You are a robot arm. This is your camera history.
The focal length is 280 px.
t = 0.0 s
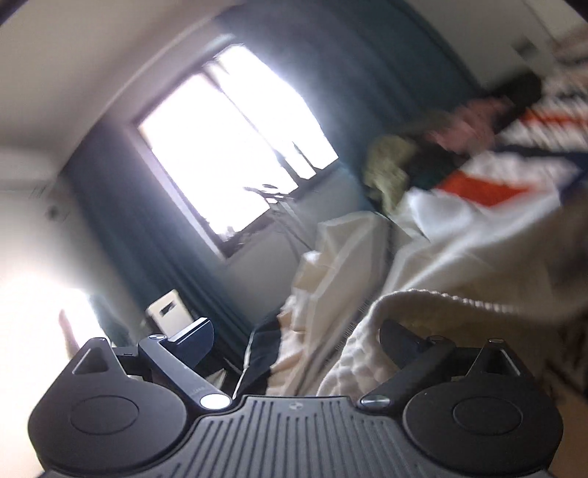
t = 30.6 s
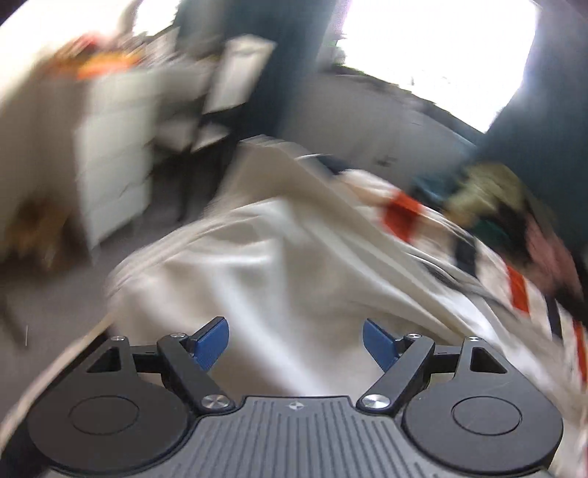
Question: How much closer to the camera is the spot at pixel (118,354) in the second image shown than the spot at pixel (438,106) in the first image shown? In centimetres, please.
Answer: 136

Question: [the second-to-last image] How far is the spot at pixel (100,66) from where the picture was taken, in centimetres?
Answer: 115

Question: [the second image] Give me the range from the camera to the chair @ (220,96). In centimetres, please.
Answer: 103

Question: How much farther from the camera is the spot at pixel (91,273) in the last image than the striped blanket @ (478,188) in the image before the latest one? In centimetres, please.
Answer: 34

